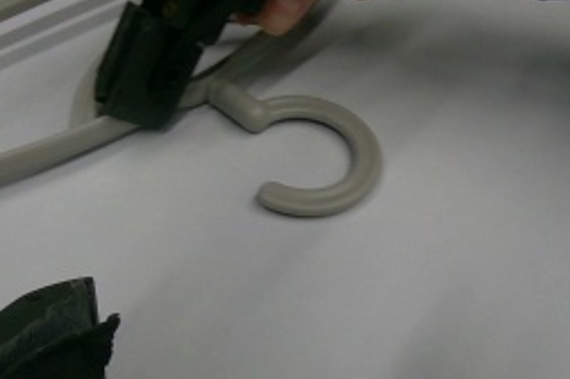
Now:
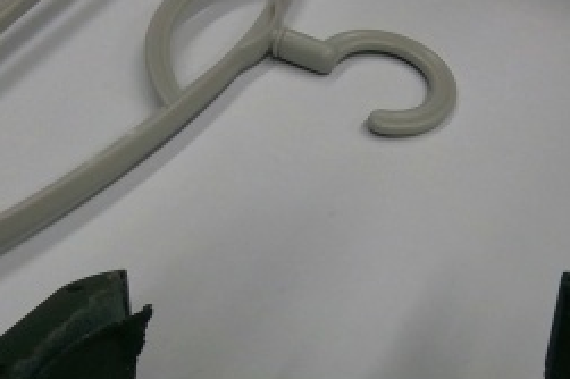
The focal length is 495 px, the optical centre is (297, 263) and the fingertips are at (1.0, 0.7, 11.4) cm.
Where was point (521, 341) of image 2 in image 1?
[533, 353]
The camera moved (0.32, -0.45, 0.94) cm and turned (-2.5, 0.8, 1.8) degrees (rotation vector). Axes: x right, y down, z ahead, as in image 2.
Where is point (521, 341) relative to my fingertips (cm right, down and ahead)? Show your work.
In image 1: (533, 353)
Lens distortion: small
Corrected for the turn = (533, 353) rotated by (2.5, -0.8, -1.8) degrees = (525, 323)
Parallax in y = 323 - 341 = -18 px
Pixels from centre = 323 - 263 = 60 px
Depth = (focal length × move down - pixels from centre × move ahead) / parallax = (495 × (-0.45) - 60 × 0.94) / (-18) = (-222.75 - 56.4) / (-18) = -279.15 / (-18) = 15.5 cm
Right of the camera = (x - centre x) × depth / focal length = (521 - 297) × 15.5 / 495 = 7.0 cm
Down from the camera = (y - centre y) × depth / focal length = (341 - 263) × 15.5 / 495 = 2.4 cm
Offset = (right, down, depth) - fingertips = (7.0, 2.4, 15.5) - (1.0, 0.7, 11.4) = (6.0, 1.7, 4.1) cm
Between the fingers? no
